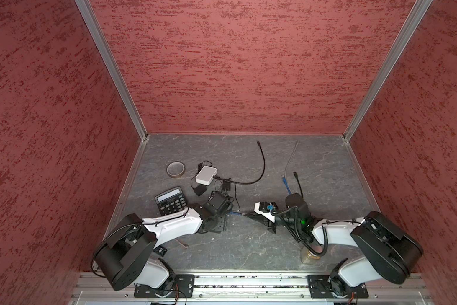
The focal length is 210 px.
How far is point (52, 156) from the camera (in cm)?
64.9
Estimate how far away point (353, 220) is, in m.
0.54
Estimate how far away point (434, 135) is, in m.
0.73
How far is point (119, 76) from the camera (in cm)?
98.2
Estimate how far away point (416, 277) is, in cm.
79.0
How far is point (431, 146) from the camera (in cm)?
74.4
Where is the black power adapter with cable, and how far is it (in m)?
(199, 190), 0.990 m
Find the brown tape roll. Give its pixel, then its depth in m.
(175, 169), 1.084 m
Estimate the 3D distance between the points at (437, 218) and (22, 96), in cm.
129.9
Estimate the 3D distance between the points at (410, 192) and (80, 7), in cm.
140.3
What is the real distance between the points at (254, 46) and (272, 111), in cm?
35.9
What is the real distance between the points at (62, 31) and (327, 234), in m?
1.03
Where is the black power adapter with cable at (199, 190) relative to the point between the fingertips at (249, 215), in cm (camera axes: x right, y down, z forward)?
-22.1, -7.1, 15.5
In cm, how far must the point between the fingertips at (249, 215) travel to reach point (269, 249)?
15.4
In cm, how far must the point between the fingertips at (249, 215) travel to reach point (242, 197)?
15.4
